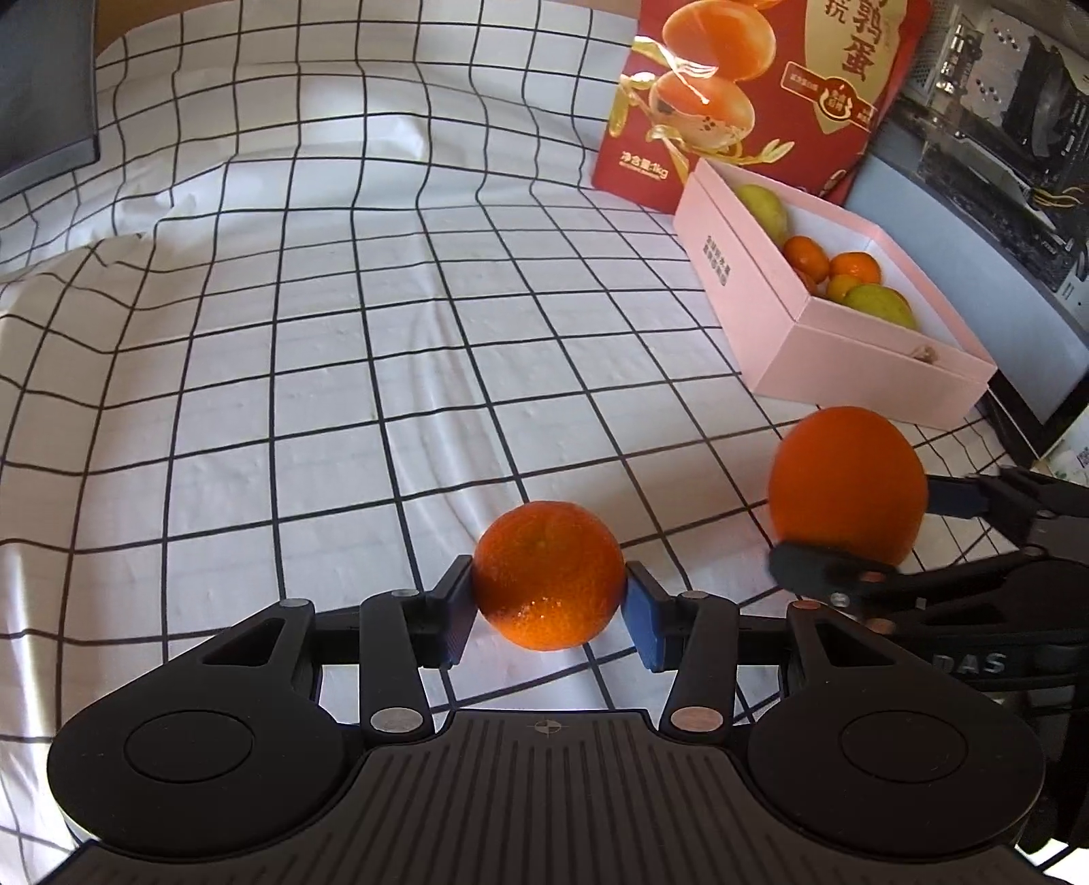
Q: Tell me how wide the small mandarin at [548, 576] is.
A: 4 centimeters
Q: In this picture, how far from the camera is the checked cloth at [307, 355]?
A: 22 centimeters
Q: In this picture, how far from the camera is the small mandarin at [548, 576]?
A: 13 centimeters
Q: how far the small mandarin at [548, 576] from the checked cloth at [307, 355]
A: 17 centimeters
